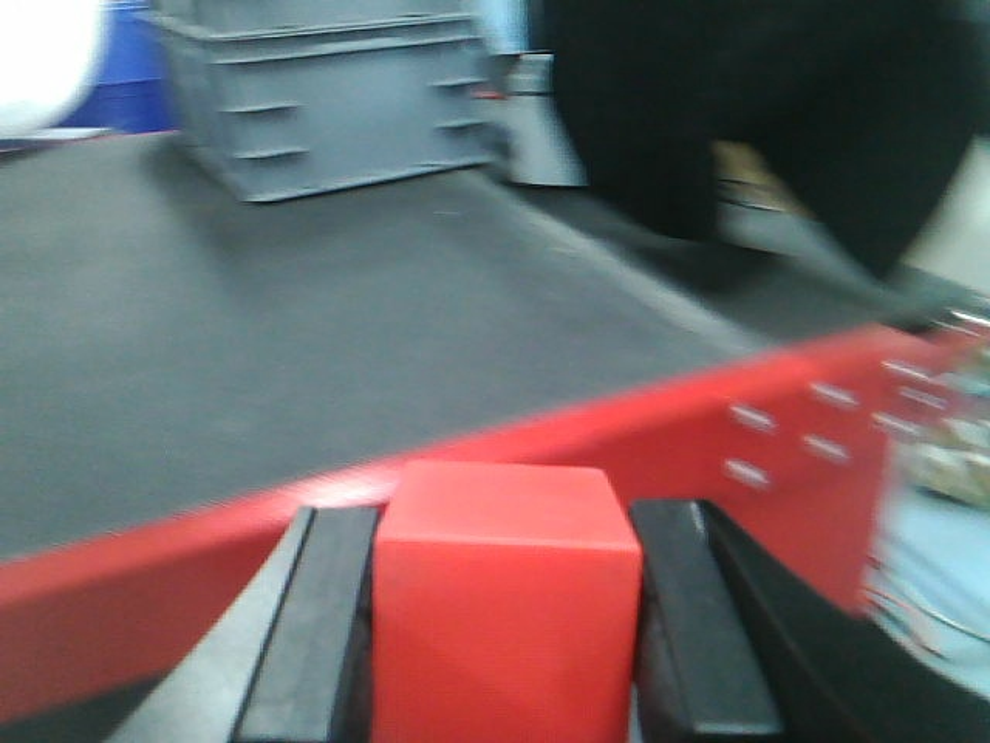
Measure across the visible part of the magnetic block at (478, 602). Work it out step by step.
Physical span ≈ 3.3 cm
Opposite edges: (373, 602), (638, 602)
Span in the image = 638 − 373 = 265 px
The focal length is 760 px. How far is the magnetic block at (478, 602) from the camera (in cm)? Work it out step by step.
Distance from the camera = focal length × physical span / span in the image = 760 × 3.3 / 265 = 9.5 cm
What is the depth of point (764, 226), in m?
0.991
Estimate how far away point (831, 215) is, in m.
0.827
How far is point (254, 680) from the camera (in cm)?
7.6
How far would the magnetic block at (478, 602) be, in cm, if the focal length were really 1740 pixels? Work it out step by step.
Distance from the camera = focal length × physical span / span in the image = 1740 × 3.3 / 265 = 21.7 cm
